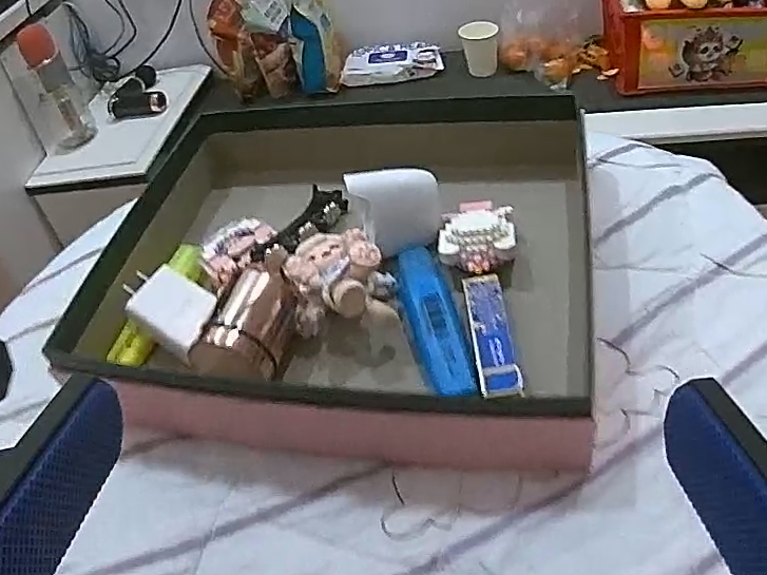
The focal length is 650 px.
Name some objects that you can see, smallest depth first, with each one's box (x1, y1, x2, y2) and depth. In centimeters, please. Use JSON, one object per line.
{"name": "pink and black box", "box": [44, 73, 594, 472], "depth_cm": 26.5}
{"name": "rose gold bottle", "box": [189, 266, 298, 380], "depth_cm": 32.1}
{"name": "pink plush doll", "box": [282, 229, 395, 338], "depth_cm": 33.5}
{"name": "white charger", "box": [126, 266, 217, 362], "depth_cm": 35.8}
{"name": "white cup", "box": [458, 21, 499, 77], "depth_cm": 116.5}

